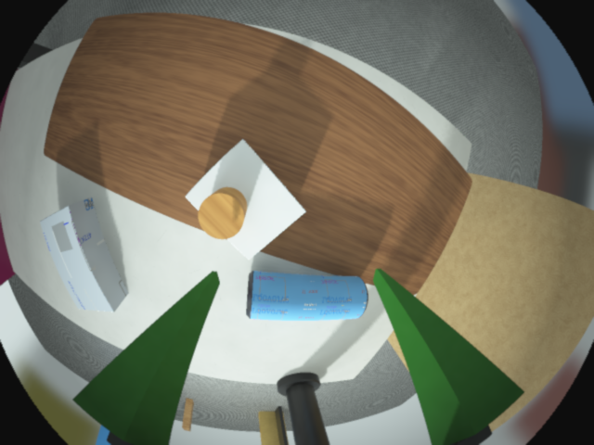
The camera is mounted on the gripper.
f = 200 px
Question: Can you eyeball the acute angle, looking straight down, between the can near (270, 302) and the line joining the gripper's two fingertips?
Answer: around 11 degrees

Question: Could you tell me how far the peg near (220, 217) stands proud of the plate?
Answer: around 3.0 cm

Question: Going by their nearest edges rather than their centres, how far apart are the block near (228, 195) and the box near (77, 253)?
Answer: around 16.2 cm

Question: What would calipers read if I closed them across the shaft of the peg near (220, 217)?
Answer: around 3.1 cm

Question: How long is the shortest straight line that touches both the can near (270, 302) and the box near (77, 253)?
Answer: around 18.3 cm

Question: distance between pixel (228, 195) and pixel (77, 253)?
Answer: around 22.4 cm

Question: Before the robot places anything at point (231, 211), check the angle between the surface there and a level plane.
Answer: around 0 degrees

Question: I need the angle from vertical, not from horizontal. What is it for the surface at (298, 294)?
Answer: around 44 degrees

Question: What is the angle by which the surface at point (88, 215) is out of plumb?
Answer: around 0 degrees

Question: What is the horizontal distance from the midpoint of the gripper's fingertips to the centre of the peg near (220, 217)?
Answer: around 5.6 cm

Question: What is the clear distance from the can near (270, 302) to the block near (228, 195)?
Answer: around 2.7 cm

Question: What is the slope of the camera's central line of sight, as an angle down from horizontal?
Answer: around 69 degrees

